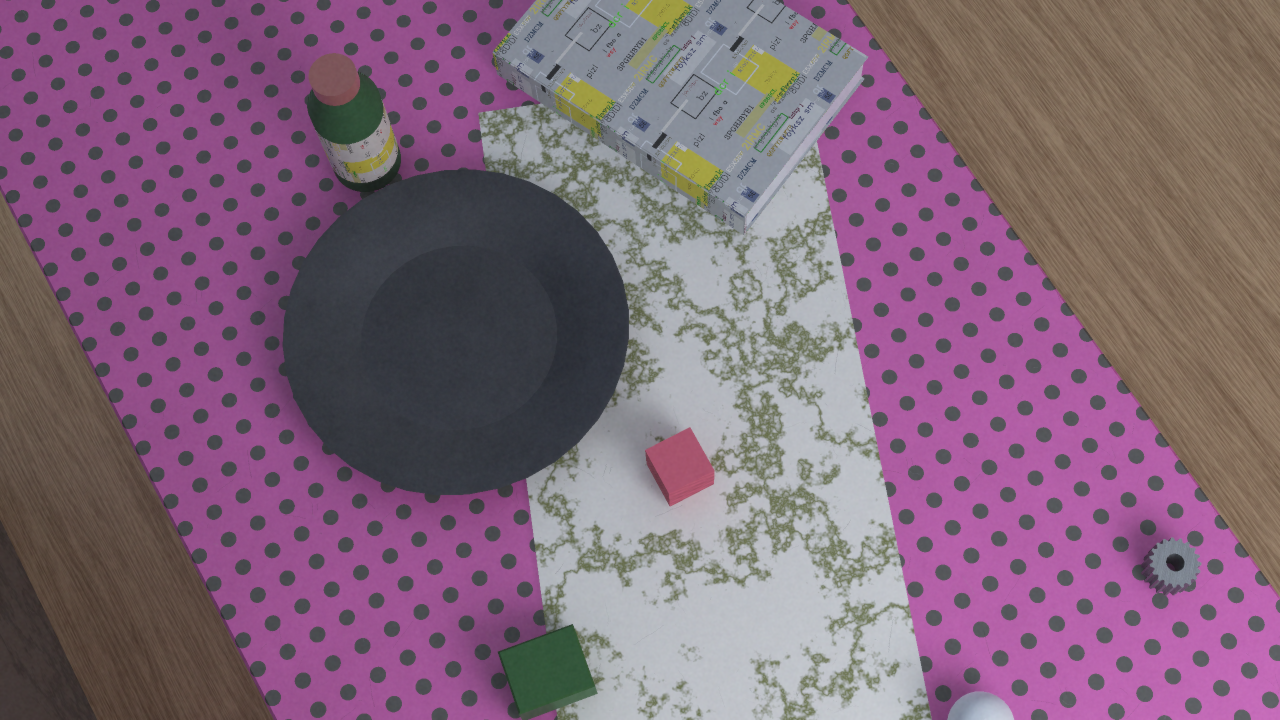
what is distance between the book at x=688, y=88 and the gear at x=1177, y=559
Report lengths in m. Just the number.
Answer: 0.438
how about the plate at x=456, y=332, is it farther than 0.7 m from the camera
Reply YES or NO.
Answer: YES
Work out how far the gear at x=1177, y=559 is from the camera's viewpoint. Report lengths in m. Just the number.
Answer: 1.134
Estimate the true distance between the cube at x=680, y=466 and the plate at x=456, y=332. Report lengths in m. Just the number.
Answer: 0.181
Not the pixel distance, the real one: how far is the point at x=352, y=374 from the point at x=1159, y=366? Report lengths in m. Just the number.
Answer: 1.029
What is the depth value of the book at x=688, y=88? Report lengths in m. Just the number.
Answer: 1.232
